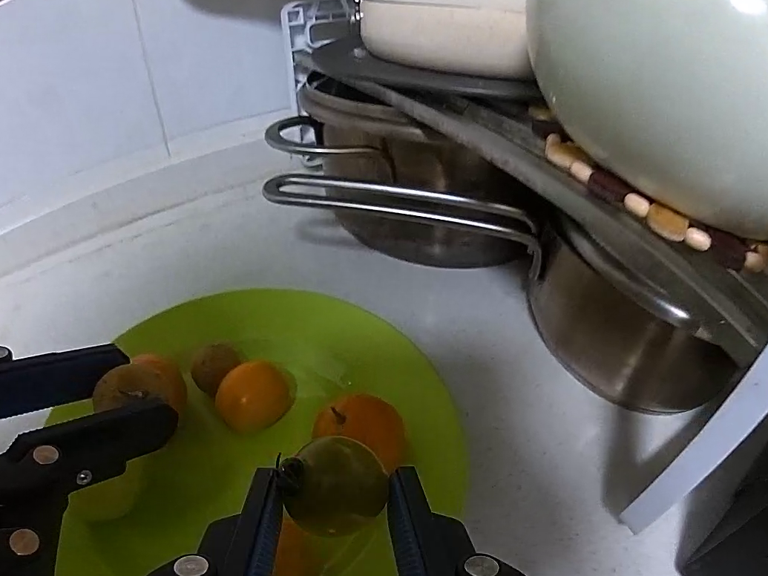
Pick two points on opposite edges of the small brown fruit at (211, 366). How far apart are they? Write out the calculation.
Physical span ≈ 2.9 cm
Endpoints: (196, 386), (229, 343)
Span in the image = √((229 − 196)² + (386 − 343)²) = 54 px
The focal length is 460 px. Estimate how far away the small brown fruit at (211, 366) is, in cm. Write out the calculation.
Depth = focal length × physical span ÷ span in the image = 460 × 2.9 ÷ 54 = 24.7 cm
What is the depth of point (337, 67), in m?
0.26
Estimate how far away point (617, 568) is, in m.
0.17
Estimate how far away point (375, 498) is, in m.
0.11
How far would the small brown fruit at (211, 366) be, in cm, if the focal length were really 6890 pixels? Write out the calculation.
Depth = focal length × physical span ÷ span in the image = 6890 × 2.9 ÷ 54 = 370.0 cm
